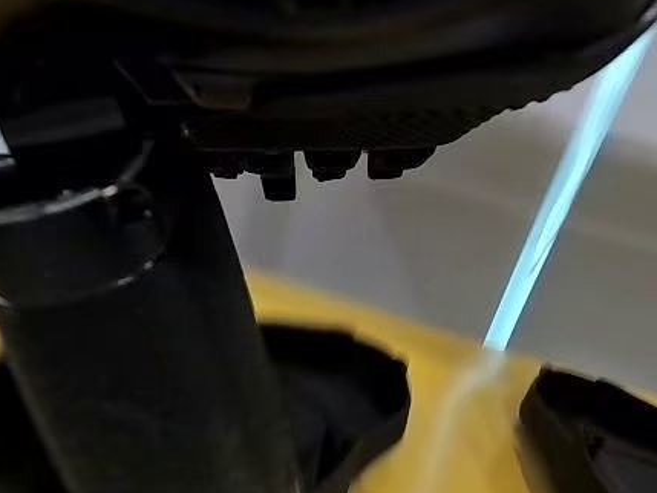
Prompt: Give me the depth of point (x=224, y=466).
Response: About 3 inches.

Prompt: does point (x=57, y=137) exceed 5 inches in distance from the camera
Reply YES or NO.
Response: NO.

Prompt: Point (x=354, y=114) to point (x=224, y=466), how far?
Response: About 2 inches.

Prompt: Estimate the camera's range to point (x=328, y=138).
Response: About 3 inches.

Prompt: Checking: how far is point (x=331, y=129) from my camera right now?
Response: About 3 inches.

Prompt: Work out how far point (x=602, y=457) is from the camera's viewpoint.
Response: About 8 inches.

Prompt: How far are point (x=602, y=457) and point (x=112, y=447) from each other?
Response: About 9 inches.

